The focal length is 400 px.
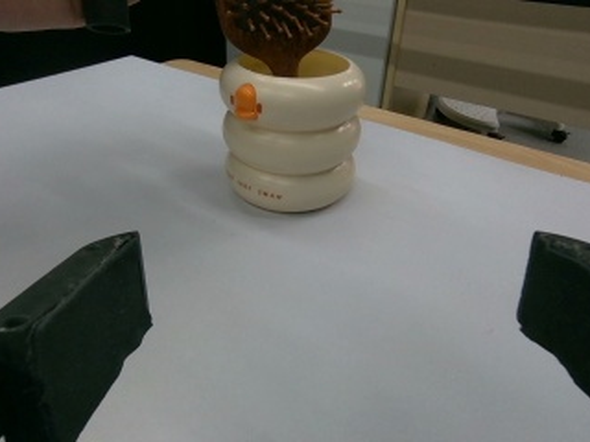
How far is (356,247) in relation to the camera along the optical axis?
0.894 feet

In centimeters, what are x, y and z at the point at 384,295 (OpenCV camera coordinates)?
(5.3, 4.4, 23.8)

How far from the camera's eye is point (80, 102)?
1.529 ft

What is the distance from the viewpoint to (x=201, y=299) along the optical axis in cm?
23.1

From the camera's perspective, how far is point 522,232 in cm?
29.2

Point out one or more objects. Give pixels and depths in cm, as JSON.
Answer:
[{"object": "holder", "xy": [292, 129], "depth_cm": 25.8}]

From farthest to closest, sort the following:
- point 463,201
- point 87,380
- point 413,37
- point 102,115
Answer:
point 413,37, point 102,115, point 463,201, point 87,380

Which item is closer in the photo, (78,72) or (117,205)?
(117,205)

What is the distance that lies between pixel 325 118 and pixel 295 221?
0.255 ft

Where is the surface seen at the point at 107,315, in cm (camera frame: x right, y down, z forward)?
(-3.5, 1.8, 7.4)

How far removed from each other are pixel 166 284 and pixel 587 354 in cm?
21.1

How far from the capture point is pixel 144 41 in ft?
4.08

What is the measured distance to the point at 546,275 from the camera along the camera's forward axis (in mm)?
84

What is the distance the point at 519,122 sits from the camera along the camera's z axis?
2.00m

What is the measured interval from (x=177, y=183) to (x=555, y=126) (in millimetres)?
2120

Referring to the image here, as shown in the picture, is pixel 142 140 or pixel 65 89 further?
pixel 65 89

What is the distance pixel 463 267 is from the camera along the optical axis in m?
0.26
